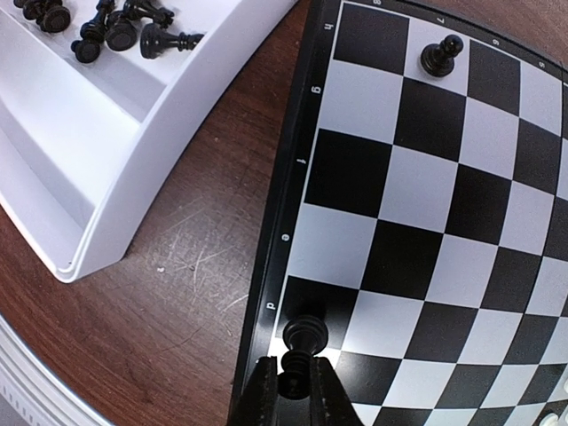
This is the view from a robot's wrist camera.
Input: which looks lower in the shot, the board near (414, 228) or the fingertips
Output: the fingertips
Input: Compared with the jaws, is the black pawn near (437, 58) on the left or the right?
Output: right
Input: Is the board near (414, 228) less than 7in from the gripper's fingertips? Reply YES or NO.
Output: YES
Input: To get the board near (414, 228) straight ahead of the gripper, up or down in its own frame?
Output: up
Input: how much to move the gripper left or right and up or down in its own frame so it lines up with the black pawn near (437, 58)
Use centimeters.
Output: 6.1cm to the right and 10.4cm up
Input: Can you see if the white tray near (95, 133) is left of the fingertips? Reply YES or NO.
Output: YES
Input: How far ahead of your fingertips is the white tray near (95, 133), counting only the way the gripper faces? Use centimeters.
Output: 8.6cm
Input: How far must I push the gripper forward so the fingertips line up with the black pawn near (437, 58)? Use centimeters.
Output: 6.1cm
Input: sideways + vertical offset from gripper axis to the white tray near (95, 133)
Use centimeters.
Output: 11.1cm to the left and 7.0cm up
